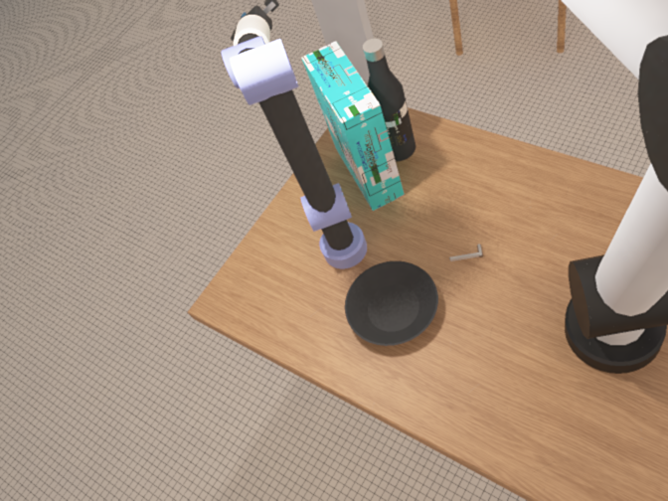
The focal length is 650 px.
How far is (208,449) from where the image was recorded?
1921 millimetres

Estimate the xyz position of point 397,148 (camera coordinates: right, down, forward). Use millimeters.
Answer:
(108, -173, 1106)

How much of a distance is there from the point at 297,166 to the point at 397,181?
25.7cm

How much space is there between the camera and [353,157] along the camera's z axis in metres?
0.985

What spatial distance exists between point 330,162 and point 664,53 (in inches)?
32.66

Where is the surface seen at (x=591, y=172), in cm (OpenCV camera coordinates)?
(41.2, -12.5, 102.2)

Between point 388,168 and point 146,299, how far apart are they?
1.469 meters

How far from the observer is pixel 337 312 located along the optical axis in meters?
1.005

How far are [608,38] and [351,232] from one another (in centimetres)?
59.8

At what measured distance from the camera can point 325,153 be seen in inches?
46.74

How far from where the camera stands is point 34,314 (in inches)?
92.96

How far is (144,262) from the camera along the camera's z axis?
2.361 metres

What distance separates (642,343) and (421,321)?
0.978ft

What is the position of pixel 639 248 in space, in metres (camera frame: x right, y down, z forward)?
(0.270, -0.002, 0.562)

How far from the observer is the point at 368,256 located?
3.428ft

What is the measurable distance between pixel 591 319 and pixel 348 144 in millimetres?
426

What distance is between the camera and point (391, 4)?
2790 mm

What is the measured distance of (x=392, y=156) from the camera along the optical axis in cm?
100.9
